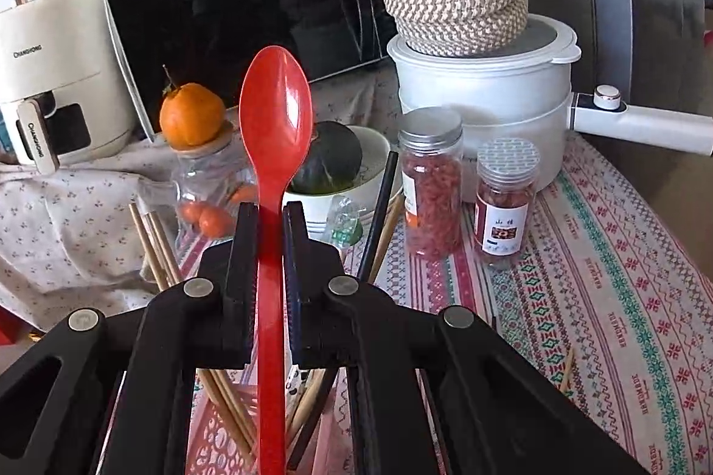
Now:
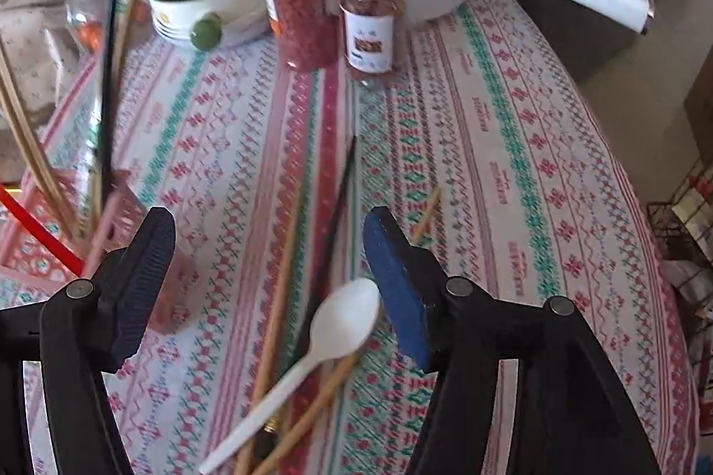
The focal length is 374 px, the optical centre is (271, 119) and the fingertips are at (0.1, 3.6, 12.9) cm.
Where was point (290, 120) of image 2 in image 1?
[431, 308]
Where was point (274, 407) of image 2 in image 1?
out of view
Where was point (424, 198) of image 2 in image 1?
[561, 359]
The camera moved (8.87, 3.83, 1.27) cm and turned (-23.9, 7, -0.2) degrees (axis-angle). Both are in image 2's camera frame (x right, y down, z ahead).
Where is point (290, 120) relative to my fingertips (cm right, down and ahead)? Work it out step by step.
Match in image 1: (431, 308)
Lens distortion: too large to triangulate
Estimated depth ≈ 33.1 cm
Right of the camera = (x − centre x) × depth / focal length = (290 − 271) × 33.1 / 374 = 1.7 cm
Down from the camera = (y − centre y) × depth / focal length = (120 − 119) × 33.1 / 374 = 0.1 cm
From the fingertips = (right, down, depth) − fingertips = (1.7, 0.1, 33.1) − (0.1, 3.6, 12.9) = (1.6, -3.5, 20.2) cm
Between the fingers? no
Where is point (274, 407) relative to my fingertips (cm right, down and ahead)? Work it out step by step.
Match in image 1: out of view, so can't triangulate
Estimated depth ≈ 16.5 cm
Right of the camera ≈ 0.2 cm
Down from the camera ≈ 16.3 cm
From the fingertips = (right, down, depth) − fingertips = (0.2, 16.3, 16.5) − (0.1, 3.6, 12.9) = (0.1, 12.7, 3.6) cm
Between the fingers? no
